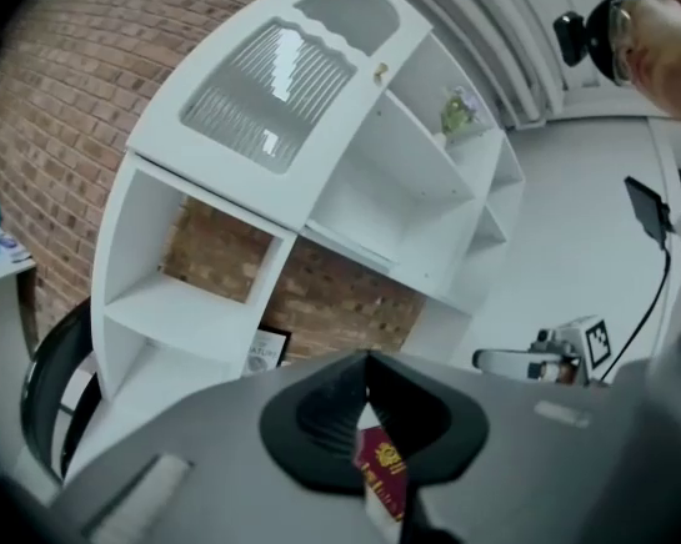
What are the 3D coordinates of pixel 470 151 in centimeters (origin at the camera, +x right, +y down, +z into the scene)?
(45.2, -42.8, 49.7)

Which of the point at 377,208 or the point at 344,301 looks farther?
the point at 344,301

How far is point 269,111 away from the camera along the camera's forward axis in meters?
0.221

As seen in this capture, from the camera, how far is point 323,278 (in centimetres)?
67.1

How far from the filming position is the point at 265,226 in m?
0.273

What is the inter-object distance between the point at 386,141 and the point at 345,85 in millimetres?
225

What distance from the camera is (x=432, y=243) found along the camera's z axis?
0.533 m

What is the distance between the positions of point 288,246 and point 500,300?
106.9cm

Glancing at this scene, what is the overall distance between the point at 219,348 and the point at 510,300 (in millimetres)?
1176

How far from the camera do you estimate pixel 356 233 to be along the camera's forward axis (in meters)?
0.600

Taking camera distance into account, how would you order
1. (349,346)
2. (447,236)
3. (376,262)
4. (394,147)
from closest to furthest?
(376,262), (394,147), (447,236), (349,346)

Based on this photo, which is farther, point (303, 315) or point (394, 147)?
point (303, 315)

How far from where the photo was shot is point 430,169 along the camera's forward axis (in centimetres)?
43.9

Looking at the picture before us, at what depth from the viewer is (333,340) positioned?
762 millimetres

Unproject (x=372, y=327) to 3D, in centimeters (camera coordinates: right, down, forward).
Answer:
(14.3, 25.3, 82.6)

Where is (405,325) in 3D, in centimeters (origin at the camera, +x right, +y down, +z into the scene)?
(32.5, 27.4, 90.7)

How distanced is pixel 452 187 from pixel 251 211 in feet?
1.725

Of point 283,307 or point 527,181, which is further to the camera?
point 527,181

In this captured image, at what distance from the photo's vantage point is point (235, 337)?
36.2 cm

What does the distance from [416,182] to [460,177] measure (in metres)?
0.167

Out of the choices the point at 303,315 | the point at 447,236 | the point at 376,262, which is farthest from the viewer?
the point at 303,315

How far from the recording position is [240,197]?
9.31 inches

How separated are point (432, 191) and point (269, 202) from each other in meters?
0.529
